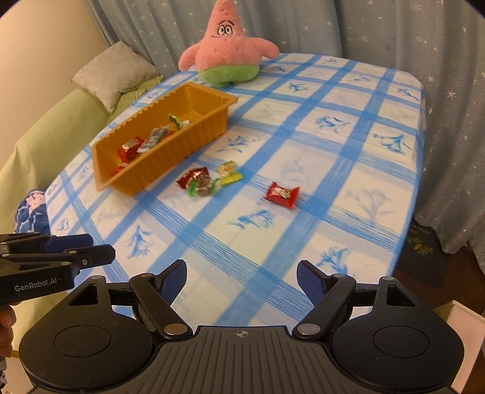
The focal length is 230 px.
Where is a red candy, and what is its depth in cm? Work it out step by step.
Location: (285, 197)
Edges: (267, 190), (296, 198)
Apparent size = √((296 − 267)² + (198 − 190)²) = 30 px
True size ≈ 3.7 cm
Distance from the camera = focal length × true size ÷ apparent size = 230 × 3.7 ÷ 30 = 28.4 cm
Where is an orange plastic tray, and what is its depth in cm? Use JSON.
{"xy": [204, 105], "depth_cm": 43.9}
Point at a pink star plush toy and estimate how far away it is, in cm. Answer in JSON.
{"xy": [226, 56], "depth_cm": 43.7}
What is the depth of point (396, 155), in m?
0.27
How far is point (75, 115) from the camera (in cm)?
103.3
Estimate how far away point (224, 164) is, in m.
0.34
